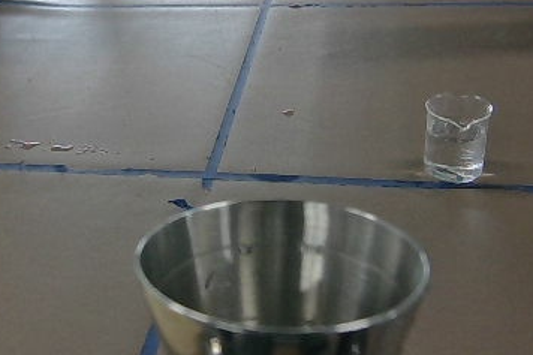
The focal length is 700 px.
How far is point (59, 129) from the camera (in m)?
0.684
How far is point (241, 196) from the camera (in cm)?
56.4
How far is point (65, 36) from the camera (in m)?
0.893
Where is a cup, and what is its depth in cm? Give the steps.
Location: (448, 167)
Endpoints: (426, 136), (486, 138)
Size in the image = sqrt((486 - 426)^2 + (138 - 136)^2) = 60 px
Actual size ≈ 4.5 cm
Distance = focal length * actual size / size in the image = 700 * 4.5 / 60 = 52.5 cm
